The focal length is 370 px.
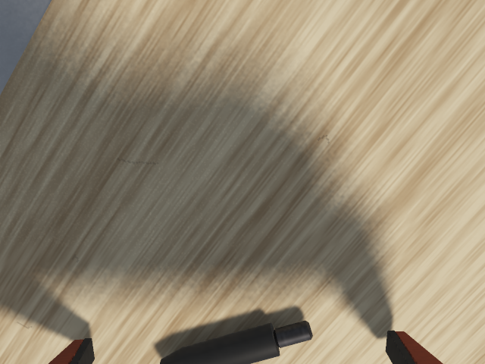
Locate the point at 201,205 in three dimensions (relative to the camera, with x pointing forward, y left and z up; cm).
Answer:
(10.4, 1.2, -0.6)

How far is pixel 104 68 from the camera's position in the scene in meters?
0.09

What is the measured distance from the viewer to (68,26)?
9.1 centimetres

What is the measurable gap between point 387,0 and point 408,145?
37 millimetres

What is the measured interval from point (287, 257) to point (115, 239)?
5.0cm

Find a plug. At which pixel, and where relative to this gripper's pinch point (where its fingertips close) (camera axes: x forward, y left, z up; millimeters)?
(242, 346), offset (-5, 0, 2)

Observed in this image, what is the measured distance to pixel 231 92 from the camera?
0.313 ft

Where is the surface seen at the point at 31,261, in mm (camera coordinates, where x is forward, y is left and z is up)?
(108, 62, -23)

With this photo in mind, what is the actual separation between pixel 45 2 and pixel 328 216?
9.1 cm

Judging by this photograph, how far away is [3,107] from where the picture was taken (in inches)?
3.78

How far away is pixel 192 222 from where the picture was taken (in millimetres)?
105

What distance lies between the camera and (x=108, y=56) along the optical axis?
0.305ft

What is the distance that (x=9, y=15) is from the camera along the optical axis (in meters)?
0.09

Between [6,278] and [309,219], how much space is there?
0.296 feet

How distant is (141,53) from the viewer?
9.3cm
